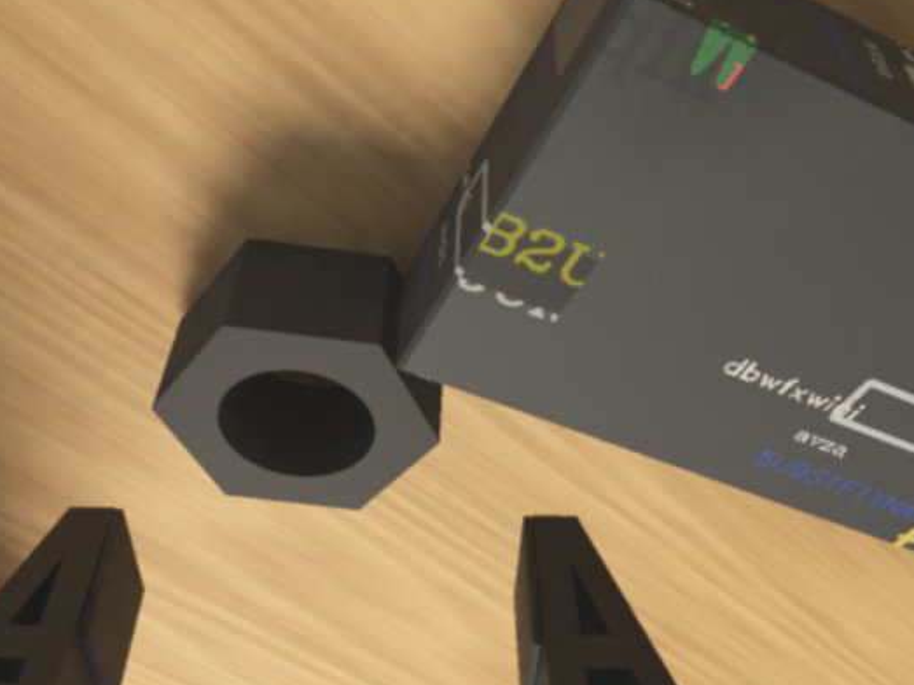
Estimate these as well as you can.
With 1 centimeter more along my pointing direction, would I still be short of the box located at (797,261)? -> yes
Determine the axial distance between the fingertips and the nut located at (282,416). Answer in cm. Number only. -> 5
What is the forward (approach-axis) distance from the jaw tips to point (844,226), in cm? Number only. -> 3
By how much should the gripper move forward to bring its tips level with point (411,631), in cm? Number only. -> 6
